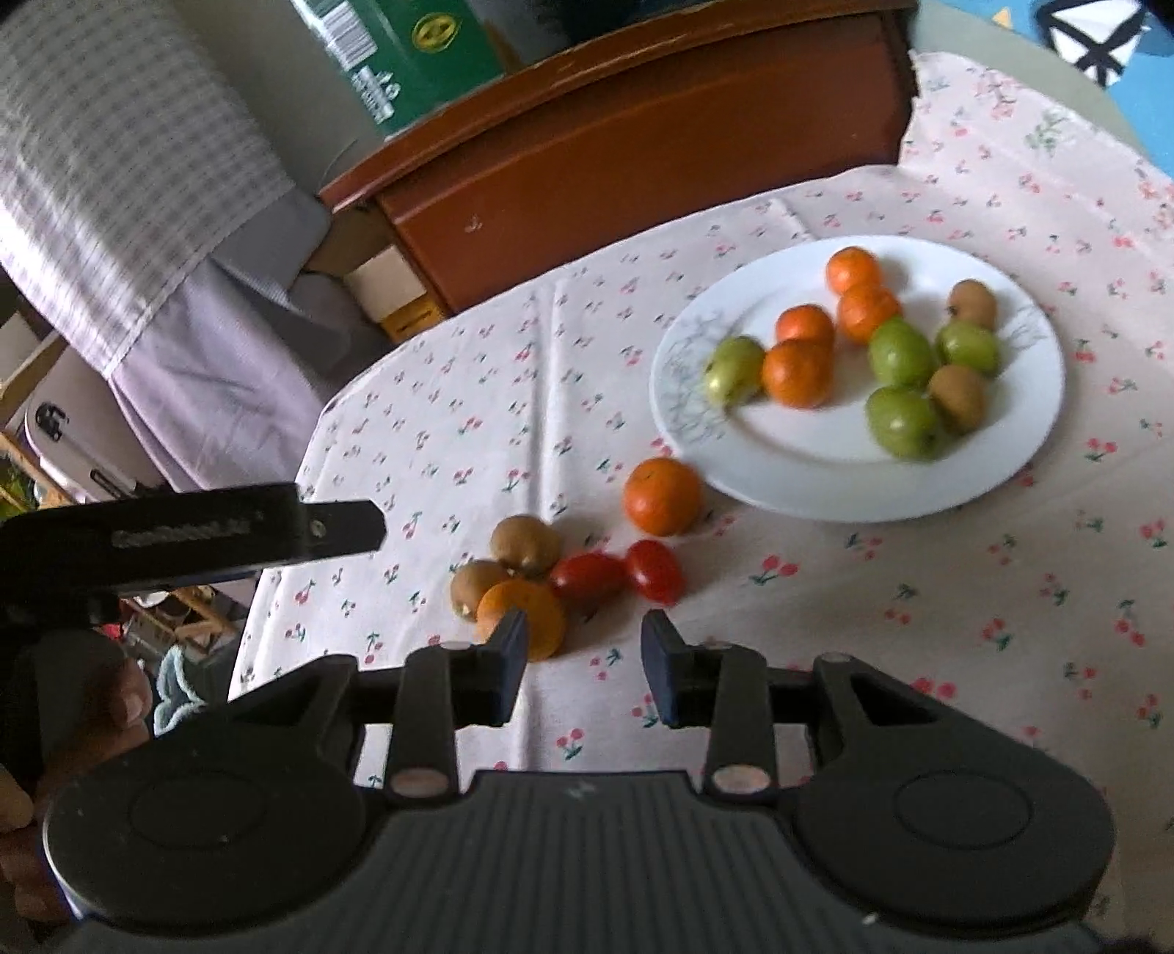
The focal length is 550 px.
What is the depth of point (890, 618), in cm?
15.7
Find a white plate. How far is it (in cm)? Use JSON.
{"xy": [817, 465], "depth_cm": 20.2}
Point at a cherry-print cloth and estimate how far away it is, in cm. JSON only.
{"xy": [1025, 607], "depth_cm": 13.3}
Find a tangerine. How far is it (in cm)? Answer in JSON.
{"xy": [797, 369], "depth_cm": 21.1}
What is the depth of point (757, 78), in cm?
29.4
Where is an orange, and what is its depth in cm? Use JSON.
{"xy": [662, 492], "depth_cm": 21.1}
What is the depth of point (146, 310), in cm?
44.8
